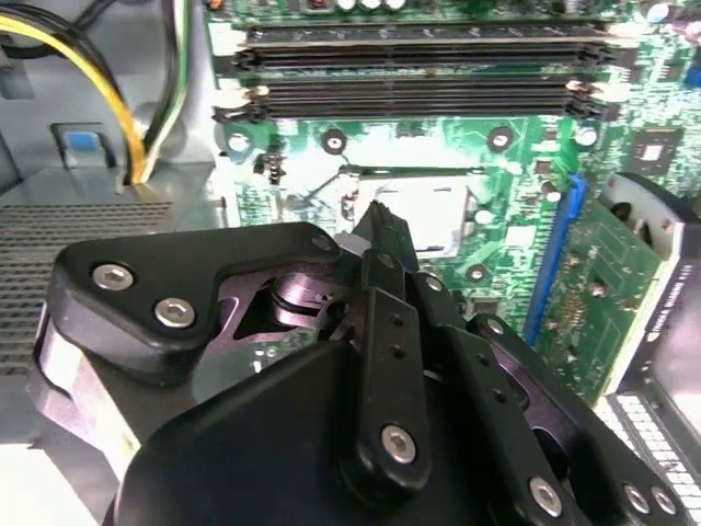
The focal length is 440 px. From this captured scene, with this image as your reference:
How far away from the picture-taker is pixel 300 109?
185mm

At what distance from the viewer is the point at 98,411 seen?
7.0cm

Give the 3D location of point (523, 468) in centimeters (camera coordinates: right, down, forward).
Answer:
(2.8, 3.4, 7.0)

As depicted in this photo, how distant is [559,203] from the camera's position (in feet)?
0.695

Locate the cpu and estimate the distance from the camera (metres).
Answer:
(432, 207), 0.209 metres

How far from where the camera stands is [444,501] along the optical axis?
6.7cm

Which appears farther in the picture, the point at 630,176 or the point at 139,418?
the point at 630,176

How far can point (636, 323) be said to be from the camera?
164 mm

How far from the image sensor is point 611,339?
0.578 ft

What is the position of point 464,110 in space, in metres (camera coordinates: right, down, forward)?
(0.049, -0.064, 0.185)

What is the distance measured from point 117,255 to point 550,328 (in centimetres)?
21.2

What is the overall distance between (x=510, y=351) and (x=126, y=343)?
0.090m

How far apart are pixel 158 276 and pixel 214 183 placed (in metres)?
0.141

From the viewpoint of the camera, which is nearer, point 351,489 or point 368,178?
point 351,489

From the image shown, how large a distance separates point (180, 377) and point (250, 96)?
132 mm

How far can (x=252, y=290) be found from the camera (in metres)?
0.101

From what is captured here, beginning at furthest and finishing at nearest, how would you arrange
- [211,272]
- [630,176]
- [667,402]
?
[667,402] → [630,176] → [211,272]

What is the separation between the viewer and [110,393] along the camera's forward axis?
0.217 feet
